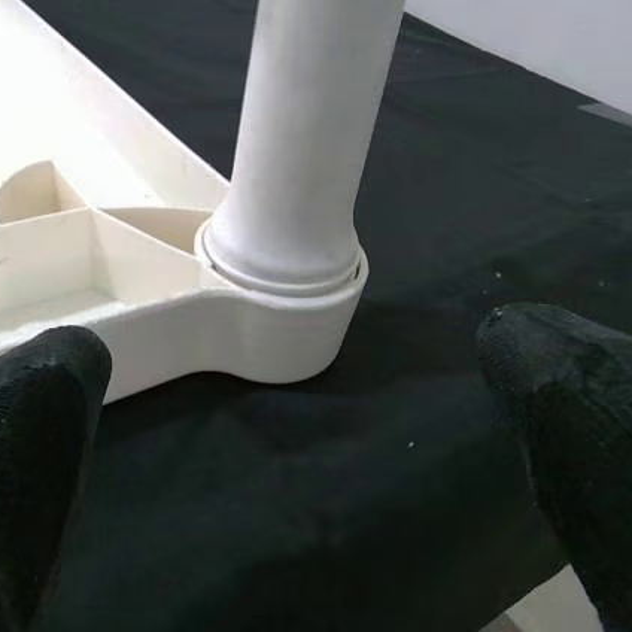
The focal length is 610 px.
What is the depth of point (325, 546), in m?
0.170
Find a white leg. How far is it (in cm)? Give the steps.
Position in the image: (279, 236)
Opposite edges: (247, 86), (375, 110)
Size in the image = √((375 - 247)² + (110 - 86)²) = 130 px
Actual size ≈ 3.6 cm
Distance from the camera = focal length · actual size / size in the image = 610 · 3.6 / 130 = 16.9 cm
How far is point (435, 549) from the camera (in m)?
0.182
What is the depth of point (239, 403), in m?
0.203
